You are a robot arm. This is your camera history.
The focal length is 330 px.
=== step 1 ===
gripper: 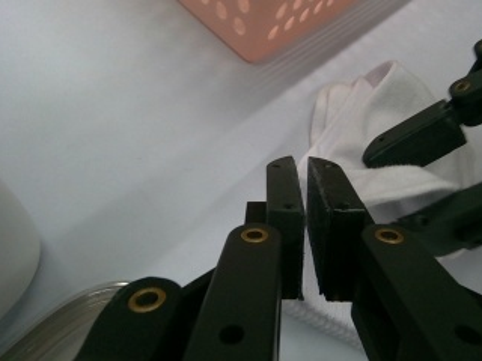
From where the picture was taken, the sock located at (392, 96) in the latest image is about 16.1 centimeters away.
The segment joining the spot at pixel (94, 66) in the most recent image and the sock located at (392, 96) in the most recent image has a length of 16.1 centimeters.
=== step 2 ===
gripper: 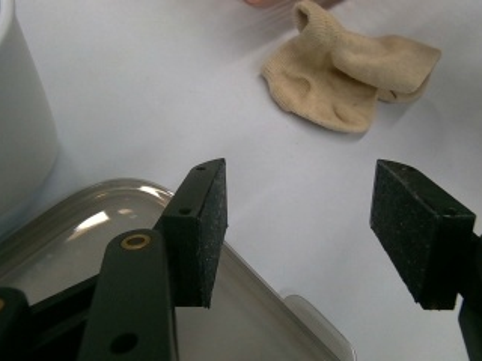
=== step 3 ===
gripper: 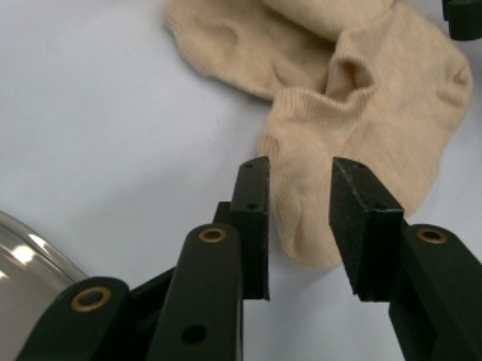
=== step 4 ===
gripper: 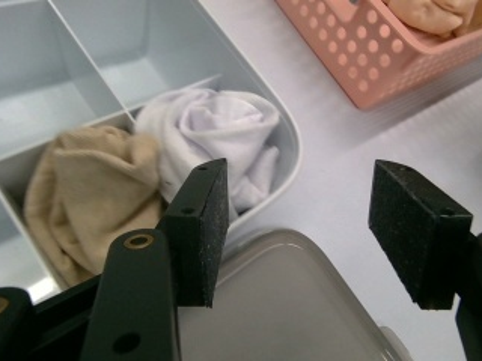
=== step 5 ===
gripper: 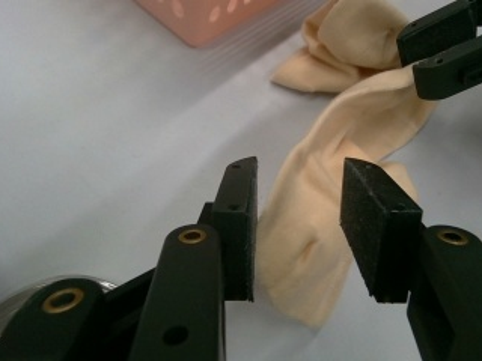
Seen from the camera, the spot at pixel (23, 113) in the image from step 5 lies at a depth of 16.4 centimeters.
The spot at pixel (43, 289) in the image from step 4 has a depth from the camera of 16.9 centimeters.
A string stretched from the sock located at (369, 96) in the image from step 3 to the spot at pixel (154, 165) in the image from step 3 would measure 9.1 centimeters.
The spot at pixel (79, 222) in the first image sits 15.1 centimeters from the camera.
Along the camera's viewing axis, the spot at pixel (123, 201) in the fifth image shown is 15.5 centimeters out.
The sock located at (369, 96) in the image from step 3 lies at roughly 13.3 centimeters from the camera.
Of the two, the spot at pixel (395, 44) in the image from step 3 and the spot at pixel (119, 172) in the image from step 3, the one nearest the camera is the spot at pixel (119, 172) in the image from step 3.
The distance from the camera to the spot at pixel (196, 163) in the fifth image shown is 17.1 centimeters.
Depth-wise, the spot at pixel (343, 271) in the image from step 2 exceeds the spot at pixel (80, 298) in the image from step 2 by 9.6 centimeters.
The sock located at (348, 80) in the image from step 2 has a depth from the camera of 20.5 centimeters.
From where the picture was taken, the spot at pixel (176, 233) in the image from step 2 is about 7.3 centimeters away.
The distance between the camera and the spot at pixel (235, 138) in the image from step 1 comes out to 18.3 centimeters.
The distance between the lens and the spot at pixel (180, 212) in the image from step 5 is 15.7 centimeters.
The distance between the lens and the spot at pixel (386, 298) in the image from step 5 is 7.8 centimeters.
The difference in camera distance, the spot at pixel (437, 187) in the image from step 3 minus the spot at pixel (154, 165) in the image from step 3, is 3.7 centimeters.
